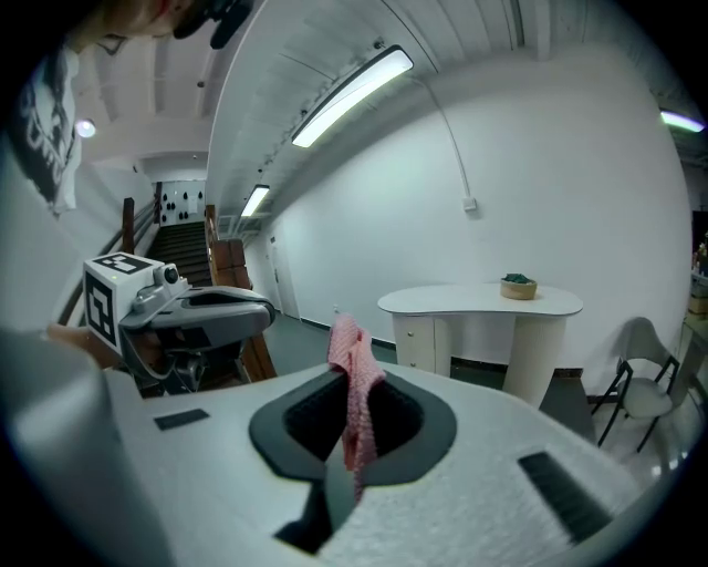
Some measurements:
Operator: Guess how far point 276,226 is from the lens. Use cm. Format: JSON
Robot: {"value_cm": 322.1}
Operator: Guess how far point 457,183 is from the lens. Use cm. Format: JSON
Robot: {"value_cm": 103.0}
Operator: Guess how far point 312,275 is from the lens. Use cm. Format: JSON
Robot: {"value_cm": 256.2}
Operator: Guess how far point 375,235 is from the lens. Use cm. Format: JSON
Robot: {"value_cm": 162.6}
